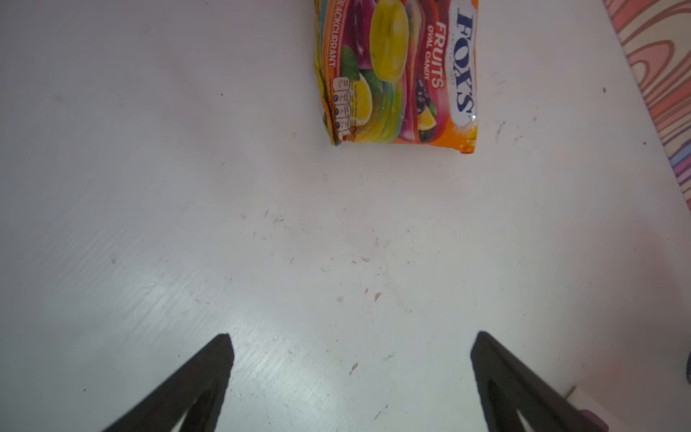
<question>Give me the depth of point column 171, row 58.</question>
<answer>158 mm</answer>
<question>Give me the depth of point column 112, row 171.</question>
<answer>153 mm</answer>
<question>Give me the depth of point column 292, row 401.</question>
<answer>203 mm</answer>
<question>Give me the depth of point column 395, row 113.</question>
<answer>179 mm</answer>
<question>Give me the depth of point column 522, row 77.</question>
<answer>251 mm</answer>
<question>Give me the depth of point column 264, row 64.</question>
<answer>175 mm</answer>
<question>I'd like the distance from the camera to point column 502, row 229.</question>
<answer>258 mm</answer>
